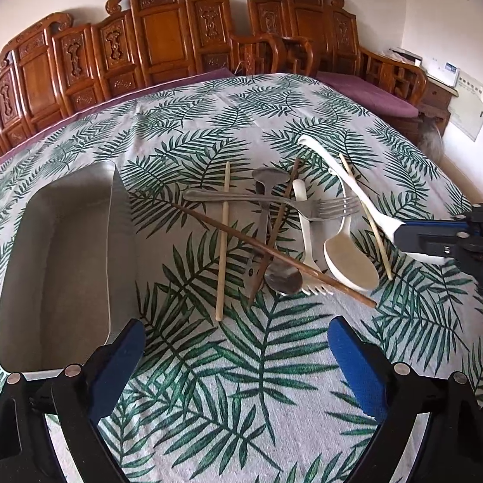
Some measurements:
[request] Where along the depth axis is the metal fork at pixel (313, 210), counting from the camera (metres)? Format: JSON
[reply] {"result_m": 0.229}
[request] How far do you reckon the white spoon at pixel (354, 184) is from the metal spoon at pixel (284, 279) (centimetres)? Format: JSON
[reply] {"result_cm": 15.2}
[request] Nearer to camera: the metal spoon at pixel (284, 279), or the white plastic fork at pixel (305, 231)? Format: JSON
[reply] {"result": "metal spoon"}
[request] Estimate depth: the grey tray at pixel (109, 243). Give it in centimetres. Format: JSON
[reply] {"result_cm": 15.1}
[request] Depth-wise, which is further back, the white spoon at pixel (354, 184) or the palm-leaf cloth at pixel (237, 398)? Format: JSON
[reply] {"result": "white spoon"}
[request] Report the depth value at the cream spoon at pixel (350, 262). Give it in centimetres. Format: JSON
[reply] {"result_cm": 17.2}
